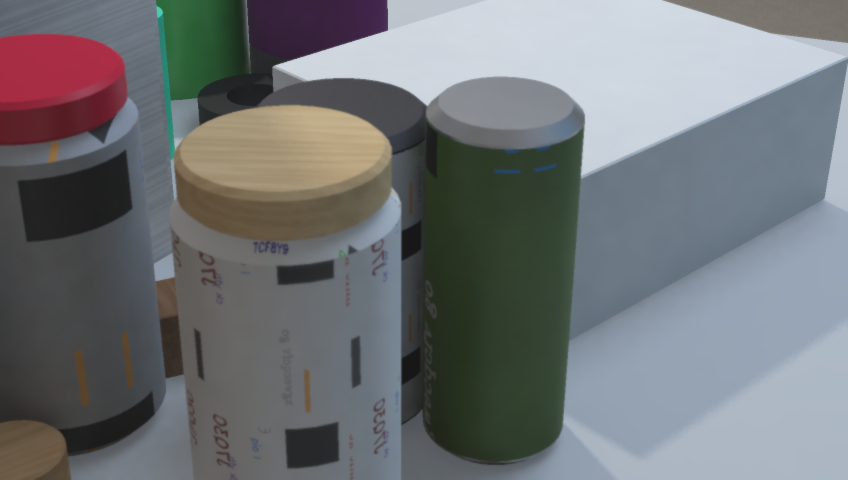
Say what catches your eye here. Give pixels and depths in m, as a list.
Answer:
- jar (289, 296): 0.364 m

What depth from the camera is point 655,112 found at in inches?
22.87

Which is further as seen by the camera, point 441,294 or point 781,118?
point 781,118

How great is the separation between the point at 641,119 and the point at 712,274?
87 millimetres

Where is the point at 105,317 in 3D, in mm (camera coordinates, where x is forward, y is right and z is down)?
(467, -111, 27)

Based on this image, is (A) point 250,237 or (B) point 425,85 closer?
(A) point 250,237

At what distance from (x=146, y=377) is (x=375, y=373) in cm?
13.5

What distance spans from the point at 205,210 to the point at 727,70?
338mm

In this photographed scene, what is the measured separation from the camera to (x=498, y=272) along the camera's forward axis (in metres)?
0.446

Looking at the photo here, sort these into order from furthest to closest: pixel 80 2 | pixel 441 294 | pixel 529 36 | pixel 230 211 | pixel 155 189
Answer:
1. pixel 529 36
2. pixel 155 189
3. pixel 80 2
4. pixel 441 294
5. pixel 230 211

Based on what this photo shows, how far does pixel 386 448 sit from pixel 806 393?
203mm

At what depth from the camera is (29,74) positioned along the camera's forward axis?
17.45 inches

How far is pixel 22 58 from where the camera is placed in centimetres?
45.6

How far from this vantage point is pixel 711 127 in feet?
1.898

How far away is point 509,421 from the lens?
1.561ft

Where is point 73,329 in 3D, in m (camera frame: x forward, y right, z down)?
(0.461, -0.121, 0.031)

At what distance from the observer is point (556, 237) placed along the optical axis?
44.7cm

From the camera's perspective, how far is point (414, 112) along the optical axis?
1.531ft
